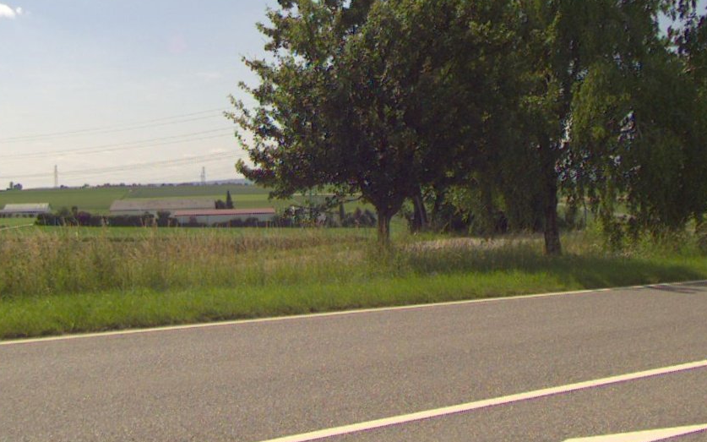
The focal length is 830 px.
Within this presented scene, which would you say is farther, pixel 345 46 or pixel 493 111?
pixel 493 111

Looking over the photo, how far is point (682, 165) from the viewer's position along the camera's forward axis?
23639 mm

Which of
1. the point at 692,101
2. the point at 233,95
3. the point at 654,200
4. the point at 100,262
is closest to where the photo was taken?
the point at 100,262

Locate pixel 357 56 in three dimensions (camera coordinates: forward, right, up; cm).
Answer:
(1684, 6, 320)

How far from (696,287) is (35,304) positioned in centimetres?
963

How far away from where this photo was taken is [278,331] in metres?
8.50

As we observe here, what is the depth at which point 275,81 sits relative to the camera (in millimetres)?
16807

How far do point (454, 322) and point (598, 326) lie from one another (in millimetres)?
1519

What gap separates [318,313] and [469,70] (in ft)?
29.8

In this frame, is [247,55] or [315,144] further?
[247,55]

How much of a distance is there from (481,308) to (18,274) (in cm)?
580

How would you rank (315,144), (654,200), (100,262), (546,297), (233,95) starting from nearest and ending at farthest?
(100,262) → (546,297) → (315,144) → (233,95) → (654,200)

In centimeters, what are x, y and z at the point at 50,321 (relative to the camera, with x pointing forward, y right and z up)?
(824, -311, -100)

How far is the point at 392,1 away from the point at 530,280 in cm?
658

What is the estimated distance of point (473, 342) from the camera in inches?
323

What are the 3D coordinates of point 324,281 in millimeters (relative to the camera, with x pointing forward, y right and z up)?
(11426, -424, -792)

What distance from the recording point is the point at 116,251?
1092 cm

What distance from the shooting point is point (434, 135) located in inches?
712

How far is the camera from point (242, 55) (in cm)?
1862

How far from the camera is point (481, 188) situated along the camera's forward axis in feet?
83.0

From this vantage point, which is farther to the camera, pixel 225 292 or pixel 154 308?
pixel 225 292

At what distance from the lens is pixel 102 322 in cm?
863

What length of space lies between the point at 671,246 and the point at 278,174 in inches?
361
